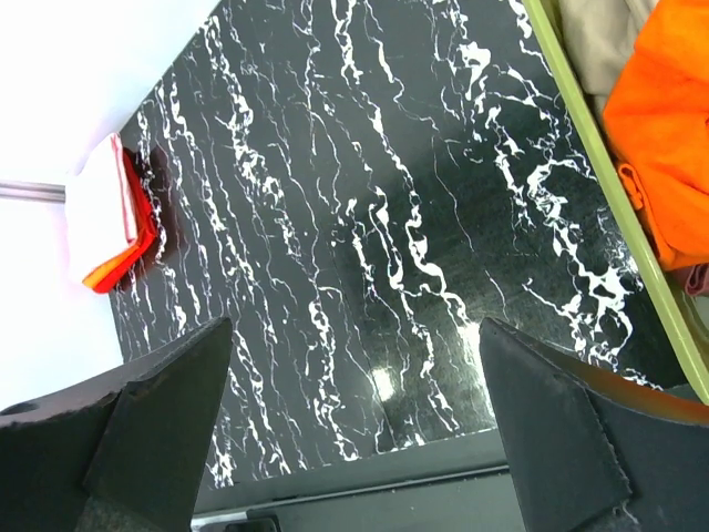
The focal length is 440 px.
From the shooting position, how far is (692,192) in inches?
8.45

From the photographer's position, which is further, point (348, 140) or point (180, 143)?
point (180, 143)

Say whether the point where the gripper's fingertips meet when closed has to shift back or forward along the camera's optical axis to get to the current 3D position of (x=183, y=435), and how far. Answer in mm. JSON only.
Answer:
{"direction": "back", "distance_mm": 40}

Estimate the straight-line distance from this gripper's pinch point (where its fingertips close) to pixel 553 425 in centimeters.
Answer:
7.2

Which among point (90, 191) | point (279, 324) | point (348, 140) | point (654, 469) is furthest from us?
point (90, 191)

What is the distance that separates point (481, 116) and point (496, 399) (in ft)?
1.194

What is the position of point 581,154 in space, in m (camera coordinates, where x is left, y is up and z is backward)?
(-0.196, 0.103, -0.380)

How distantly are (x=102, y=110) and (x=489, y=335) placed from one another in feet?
2.918

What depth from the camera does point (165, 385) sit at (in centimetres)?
9.9

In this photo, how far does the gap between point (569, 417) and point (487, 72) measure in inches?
16.38

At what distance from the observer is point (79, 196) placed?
0.853 metres

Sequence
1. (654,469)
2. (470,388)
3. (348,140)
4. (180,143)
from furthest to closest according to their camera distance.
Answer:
(180,143), (348,140), (470,388), (654,469)

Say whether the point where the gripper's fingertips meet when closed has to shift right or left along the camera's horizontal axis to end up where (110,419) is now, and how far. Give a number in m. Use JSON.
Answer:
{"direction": "left", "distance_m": 0.043}

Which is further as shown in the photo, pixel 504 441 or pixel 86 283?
pixel 86 283

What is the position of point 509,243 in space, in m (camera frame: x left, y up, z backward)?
(-0.145, 0.027, -0.419)

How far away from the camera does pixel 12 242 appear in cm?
85.7

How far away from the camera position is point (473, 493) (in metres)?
0.443

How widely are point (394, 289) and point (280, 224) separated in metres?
0.202

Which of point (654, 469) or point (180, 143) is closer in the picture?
point (654, 469)

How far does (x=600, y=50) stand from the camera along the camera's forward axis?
0.272m

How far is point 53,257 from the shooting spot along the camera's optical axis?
0.901 meters

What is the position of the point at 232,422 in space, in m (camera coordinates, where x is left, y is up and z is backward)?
(0.198, -0.237, -0.675)

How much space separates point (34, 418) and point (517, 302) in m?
0.403

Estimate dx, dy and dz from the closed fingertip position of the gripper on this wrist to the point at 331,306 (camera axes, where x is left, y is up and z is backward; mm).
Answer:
(33, -26, -401)

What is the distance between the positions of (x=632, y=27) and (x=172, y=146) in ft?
2.302

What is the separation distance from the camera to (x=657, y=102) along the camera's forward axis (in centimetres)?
22.8

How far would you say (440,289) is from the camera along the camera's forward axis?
463mm
